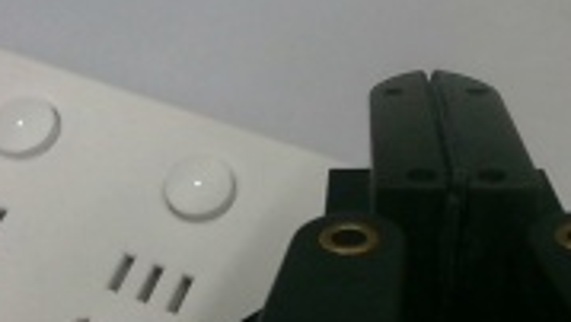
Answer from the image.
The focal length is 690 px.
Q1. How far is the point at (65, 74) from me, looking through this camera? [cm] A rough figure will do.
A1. 17 cm

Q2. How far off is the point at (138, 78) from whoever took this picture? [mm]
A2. 204 mm

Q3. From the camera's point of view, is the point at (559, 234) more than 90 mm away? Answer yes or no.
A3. no

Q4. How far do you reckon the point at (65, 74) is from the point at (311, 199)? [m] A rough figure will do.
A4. 0.07 m

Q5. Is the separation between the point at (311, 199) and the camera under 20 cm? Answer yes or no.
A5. yes

